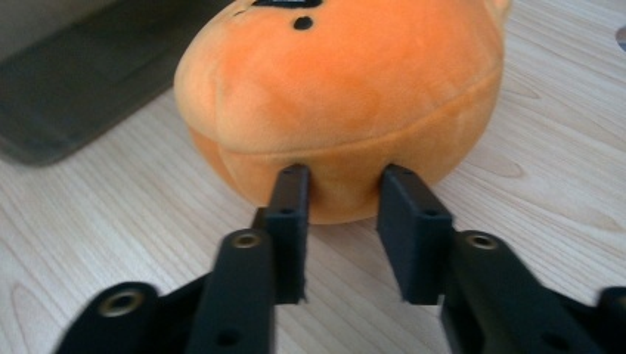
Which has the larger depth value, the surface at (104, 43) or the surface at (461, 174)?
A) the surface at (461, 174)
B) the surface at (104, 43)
B

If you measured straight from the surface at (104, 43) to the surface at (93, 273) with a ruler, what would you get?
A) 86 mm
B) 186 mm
B

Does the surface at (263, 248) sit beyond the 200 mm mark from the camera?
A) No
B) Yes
A

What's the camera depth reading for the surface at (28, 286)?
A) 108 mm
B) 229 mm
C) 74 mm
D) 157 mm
D

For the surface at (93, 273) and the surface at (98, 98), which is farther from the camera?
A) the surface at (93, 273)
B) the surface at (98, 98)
B

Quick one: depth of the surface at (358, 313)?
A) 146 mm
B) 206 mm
A

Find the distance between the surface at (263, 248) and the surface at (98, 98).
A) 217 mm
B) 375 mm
A

